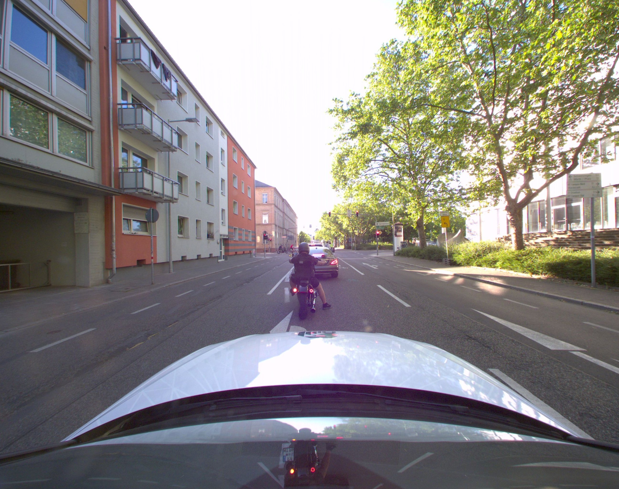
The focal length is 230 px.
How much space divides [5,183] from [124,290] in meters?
4.32

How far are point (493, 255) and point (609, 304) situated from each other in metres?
6.81

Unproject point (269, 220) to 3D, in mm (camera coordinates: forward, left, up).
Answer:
(48670, 9373, 4625)

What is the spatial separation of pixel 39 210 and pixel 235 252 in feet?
50.6

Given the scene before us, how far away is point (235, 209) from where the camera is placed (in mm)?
24915

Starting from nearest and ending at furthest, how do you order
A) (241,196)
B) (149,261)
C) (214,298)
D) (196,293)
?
(214,298) < (196,293) < (149,261) < (241,196)

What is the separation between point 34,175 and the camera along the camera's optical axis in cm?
648

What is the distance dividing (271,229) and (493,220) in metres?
37.1

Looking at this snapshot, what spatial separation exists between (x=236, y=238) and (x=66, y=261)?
1595 cm

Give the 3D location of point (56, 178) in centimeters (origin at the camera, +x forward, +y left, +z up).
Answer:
(696, 772, 192)

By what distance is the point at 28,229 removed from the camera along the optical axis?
9077 millimetres

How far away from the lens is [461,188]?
1792 centimetres

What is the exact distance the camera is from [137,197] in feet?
36.2

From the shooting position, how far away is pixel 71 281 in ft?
29.7

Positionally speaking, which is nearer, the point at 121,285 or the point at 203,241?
the point at 121,285

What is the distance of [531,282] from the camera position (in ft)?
27.3

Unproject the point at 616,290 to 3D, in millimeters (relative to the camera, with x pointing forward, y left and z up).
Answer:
(6612, -8646, -1332)

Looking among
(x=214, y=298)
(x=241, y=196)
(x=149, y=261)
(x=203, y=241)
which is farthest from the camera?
(x=241, y=196)

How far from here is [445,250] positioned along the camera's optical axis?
51.5ft

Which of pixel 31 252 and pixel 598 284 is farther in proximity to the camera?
pixel 31 252

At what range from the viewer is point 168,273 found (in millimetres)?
13036

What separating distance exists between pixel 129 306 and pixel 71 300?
227 centimetres

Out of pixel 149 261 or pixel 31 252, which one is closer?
pixel 31 252
